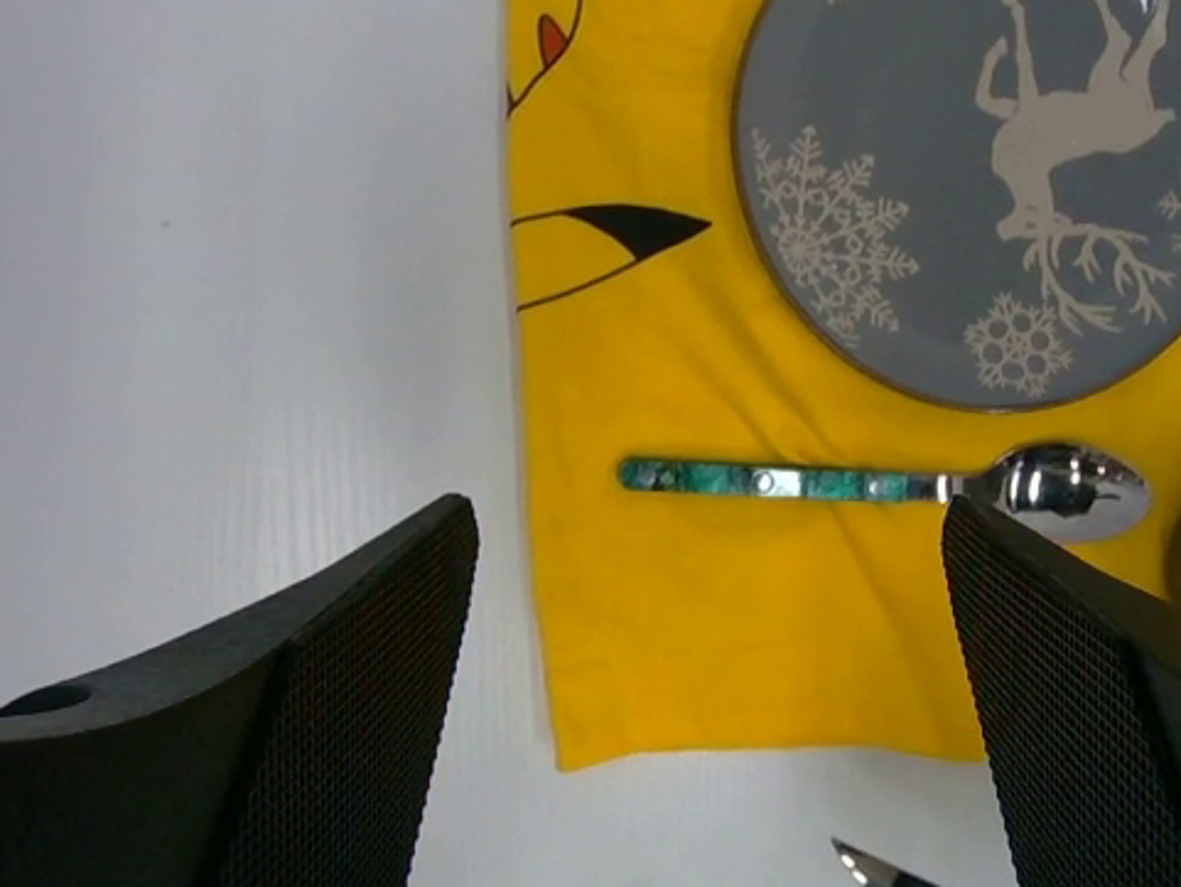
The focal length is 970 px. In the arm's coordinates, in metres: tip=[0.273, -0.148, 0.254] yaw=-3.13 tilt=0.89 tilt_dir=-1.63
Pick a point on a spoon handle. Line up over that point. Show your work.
Spoon handle: at (642, 475)
Where the gripper would land: (658, 459)
Offset right in the picture ≈ -0.006 m
Offset up in the picture ≈ -0.006 m
Picture right, in the arm's axes = (cos(yaw), sin(yaw)) = (cos(-3.13), sin(-3.13)) = (-1.000, -0.012)
Picture up, in the arm's axes = (-sin(yaw), cos(yaw)) = (0.012, -1.000)
Move = offset right × picture right + offset up × picture up = -0.006 × (-1.000, -0.012) + (-0.006) × (0.012, -1.000) = (0.006, 0.006) m
Goal = tip + move = (0.273, -0.148) + (0.006, 0.006) = (0.279, -0.142) m
Distance to move = √(0.006² + 0.006²) = 0.008 m
Lined up before the move (within 0.02 m)? 0.008 < 0.02, so yes
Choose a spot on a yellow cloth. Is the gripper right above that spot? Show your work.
Yellow cloth: at (708, 622)
Where the gripper would land: (658, 459)
Offset right in the picture ≈ 0.020 m
Offset up in the picture ≈ -0.065 m
Picture right, in the arm's axes = (cos(yaw), sin(yaw)) = (cos(-3.13), sin(-3.13)) = (-1.000, -0.012)
Picture up, in the arm's axes = (-sin(yaw), cos(yaw)) = (0.012, -1.000)
Move = offset right × picture right + offset up × picture up = 0.020 × (-1.000, -0.012) + (-0.065) × (0.012, -1.000) = (-0.021, 0.065) m
Goal = tip + move = (0.273, -0.148) + (-0.021, 0.065) = (0.252, -0.083) m
Distance to move = √((-0.021)² + 0.065²) = 0.068 m
Lined up (within 0.02 m)? 0.068 ≥ 0.02, so no
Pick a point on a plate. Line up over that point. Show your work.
Plate: at (998, 119)
Where the gripper would land: (658, 459)
Offset right in the picture ≈ 0.137 m
Offset up in the picture ≈ 0.137 m
Picture right, in the arm's axes = (cos(yaw), sin(yaw)) = (cos(-3.13), sin(-3.13)) = (-1.000, -0.012)
Picture up, in the arm's axes = (-sin(yaw), cos(yaw)) = (0.012, -1.000)
Move = offset right × picture right + offset up × picture up = 0.137 × (-1.000, -0.012) + 0.137 × (0.012, -1.000) = (-0.135, -0.139) m
Goal = tip + move = (0.273, -0.148) + (-0.135, -0.139) = (0.138, -0.287) m
Distance to move = √((-0.135)² + (-0.139)²) = 0.194 m
Lined up before the move (within 0.02 m)? 0.194 ≥ 0.02, so no
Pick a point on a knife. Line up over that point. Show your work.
Knife: at (870, 871)
Where the gripper would land: (658, 459)
Offset right in the picture ≈ 0.086 m
Offset up in the picture ≈ -0.165 m
Picture right, in the arm's axes = (cos(yaw), sin(yaw)) = (cos(-3.13), sin(-3.13)) = (-1.000, -0.012)
Picture up, in the arm's axes = (-sin(yaw), cos(yaw)) = (0.012, -1.000)
Move = offset right × picture right + offset up × picture up = 0.086 × (-1.000, -0.012) + (-0.165) × (0.012, -1.000) = (-0.088, 0.164) m
Goal = tip + move = (0.273, -0.148) + (-0.088, 0.164) = (0.185, 0.016) m
Distance to move = √((-0.088)² + 0.164²) = 0.186 m
Lined up before the move (within 0.02 m)? 0.186 ≥ 0.02, so no
